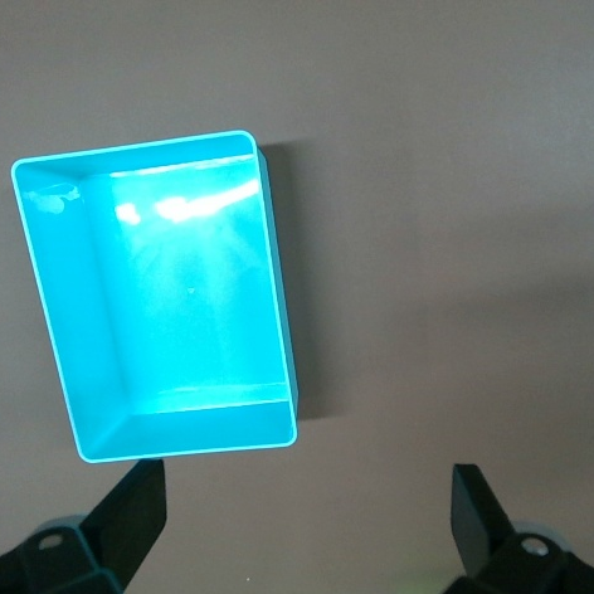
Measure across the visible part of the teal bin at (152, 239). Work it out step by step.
Actual size ≈ 24.6 cm
Opposite edges: (46, 317), (280, 285)
Size in the image = √((280 − 46)² + (317 − 285)²) = 236 px
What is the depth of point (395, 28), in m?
0.520
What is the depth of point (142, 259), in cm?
58.1
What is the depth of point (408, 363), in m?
0.597
